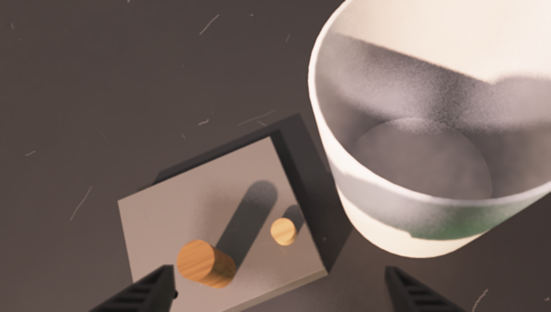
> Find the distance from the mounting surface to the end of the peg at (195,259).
29 millimeters
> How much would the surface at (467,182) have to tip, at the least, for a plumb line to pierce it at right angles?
0 deg
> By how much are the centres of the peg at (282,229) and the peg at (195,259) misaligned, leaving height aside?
34 millimeters
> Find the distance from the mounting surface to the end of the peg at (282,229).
7 millimeters
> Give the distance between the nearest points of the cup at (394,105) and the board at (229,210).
19 millimeters
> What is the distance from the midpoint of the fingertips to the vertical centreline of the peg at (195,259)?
38 millimeters
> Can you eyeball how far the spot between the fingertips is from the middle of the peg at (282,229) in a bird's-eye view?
27 millimeters
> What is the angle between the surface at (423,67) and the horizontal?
87 deg
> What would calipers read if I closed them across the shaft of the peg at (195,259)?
15 millimeters
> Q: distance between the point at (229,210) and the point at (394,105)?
95 millimeters
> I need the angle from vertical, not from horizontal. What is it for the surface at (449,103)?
3 deg
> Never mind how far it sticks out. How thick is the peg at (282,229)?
10 millimeters
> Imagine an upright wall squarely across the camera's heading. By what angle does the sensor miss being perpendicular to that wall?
26 deg
